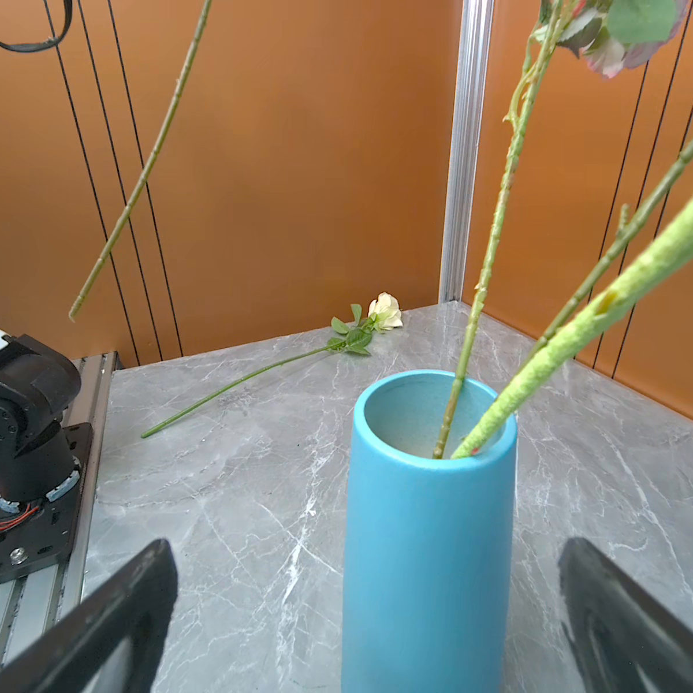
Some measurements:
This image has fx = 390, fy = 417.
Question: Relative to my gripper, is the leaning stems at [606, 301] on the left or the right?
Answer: right

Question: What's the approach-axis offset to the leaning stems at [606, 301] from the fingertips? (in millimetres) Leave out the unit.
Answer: 21

